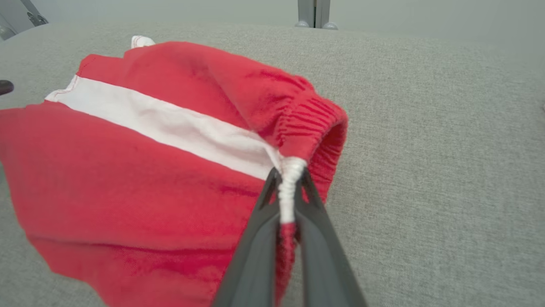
distance camera the garment at pixel x=126, y=173
I need it in cm. No need to be exact. Just the number.
17
How far back from the lens is the grey post at pixel x=309, y=0? I need it in cm. No need to be exact. Just the number.
56
Measure the grey post at pixel x=309, y=0 to the garment at pixel x=126, y=173, straight line. I need it in cm. No need to be exact. Just the number.
57
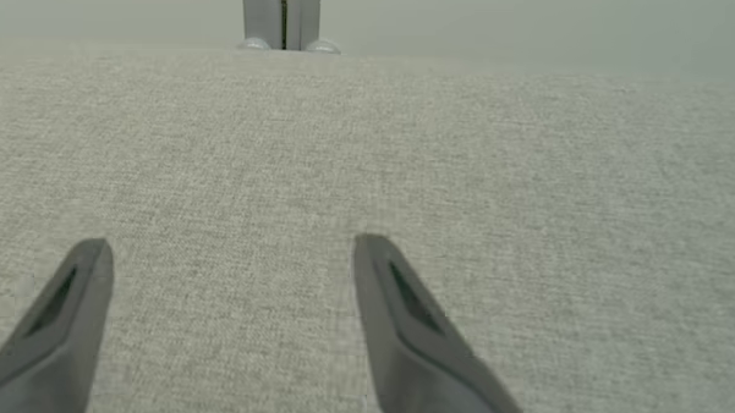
distance camera the point at x=212, y=204
I need it in cm. No need to be exact. Just the number.
19
How far back from the lens is the point at x=215, y=176? I need it in cm. No need to be exact. Just the number.
20
Measure the point at x=62, y=310 to the point at x=461, y=390, straight line. I need it in cm. No need to be exact. Just the number.
6
